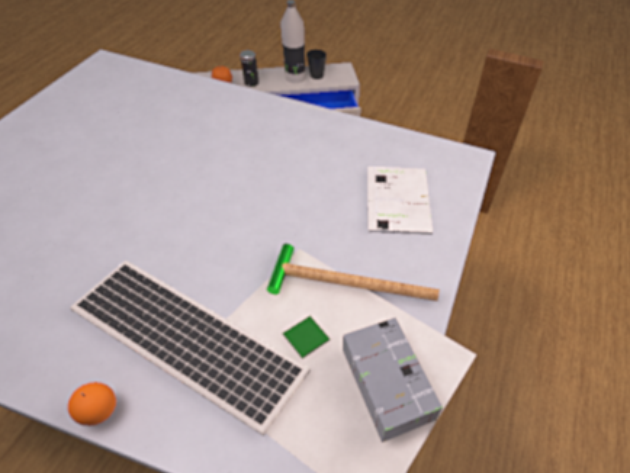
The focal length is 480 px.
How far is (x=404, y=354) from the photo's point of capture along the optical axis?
2.522 ft

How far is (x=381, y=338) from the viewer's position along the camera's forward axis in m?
0.790

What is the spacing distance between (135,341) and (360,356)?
0.390m

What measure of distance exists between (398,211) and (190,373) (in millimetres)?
542

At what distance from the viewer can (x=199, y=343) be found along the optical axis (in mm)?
842

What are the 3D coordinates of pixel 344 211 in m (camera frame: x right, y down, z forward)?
(0.068, -0.056, 1.067)

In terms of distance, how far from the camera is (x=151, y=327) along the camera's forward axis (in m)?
0.869

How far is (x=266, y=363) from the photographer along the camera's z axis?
2.662 ft

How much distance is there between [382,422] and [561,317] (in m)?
1.498

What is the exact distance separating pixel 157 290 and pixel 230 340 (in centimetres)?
18.0

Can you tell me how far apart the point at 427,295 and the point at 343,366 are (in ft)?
0.697

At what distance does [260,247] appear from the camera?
3.292 ft

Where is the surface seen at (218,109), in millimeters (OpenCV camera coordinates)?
(-253, -336, 1322)

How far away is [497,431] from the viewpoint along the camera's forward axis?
1.580 meters

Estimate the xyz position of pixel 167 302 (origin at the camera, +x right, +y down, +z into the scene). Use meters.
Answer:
(-0.268, 0.123, 0.902)

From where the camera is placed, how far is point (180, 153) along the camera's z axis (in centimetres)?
120.5

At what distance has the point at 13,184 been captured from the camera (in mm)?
1138

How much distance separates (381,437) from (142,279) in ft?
1.743
